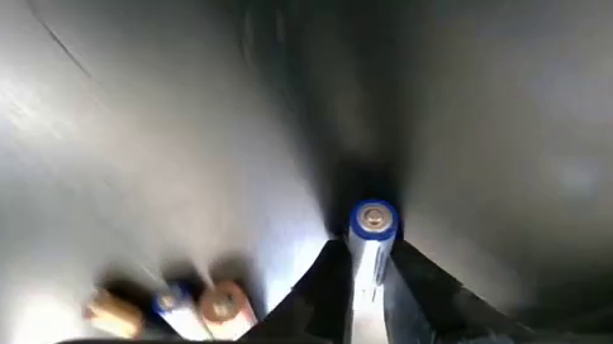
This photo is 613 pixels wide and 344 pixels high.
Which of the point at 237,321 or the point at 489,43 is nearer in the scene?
the point at 489,43

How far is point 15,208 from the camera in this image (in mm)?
92

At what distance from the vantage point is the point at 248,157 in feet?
0.266

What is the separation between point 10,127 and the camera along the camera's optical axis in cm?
7.6

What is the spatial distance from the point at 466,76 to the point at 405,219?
3.9cm

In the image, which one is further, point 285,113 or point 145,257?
point 145,257

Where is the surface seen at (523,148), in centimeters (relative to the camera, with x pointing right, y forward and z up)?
(4.4, 8.2, 0.5)

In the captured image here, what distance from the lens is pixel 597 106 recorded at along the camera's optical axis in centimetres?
7.5

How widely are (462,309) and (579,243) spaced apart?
58mm

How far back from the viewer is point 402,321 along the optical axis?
8.0cm

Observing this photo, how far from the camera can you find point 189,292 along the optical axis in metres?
0.118

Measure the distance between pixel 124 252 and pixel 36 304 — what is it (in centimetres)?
4.4

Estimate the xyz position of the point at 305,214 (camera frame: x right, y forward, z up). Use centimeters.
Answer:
(0.0, 9.4, -1.0)

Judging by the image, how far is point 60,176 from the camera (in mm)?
84

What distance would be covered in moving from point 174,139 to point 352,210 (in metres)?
0.041

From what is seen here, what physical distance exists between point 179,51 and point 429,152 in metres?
0.049

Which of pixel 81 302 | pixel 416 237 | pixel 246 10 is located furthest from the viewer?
pixel 81 302

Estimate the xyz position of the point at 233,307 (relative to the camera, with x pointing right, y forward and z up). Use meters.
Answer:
(-0.020, 0.114, -0.038)

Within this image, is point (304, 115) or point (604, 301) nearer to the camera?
point (304, 115)

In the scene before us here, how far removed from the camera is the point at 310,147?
80 millimetres

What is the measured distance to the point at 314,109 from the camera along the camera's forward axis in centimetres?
7.4

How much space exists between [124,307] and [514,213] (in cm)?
10.9

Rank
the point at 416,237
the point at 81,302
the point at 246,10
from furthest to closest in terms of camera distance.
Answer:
the point at 81,302
the point at 416,237
the point at 246,10
